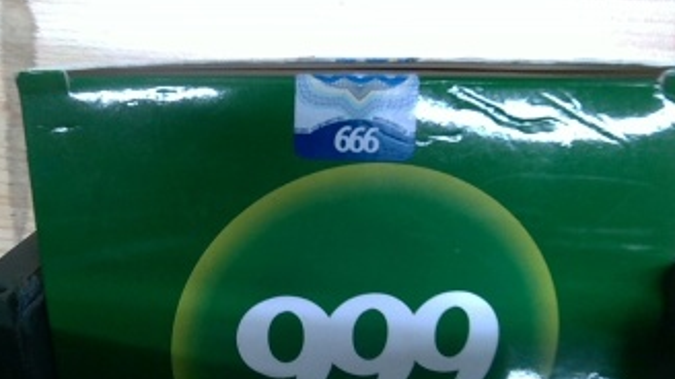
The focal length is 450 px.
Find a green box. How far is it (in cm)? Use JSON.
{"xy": [359, 244], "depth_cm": 6.4}
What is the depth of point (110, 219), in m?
0.06
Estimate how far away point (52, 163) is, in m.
0.06
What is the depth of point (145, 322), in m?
0.07
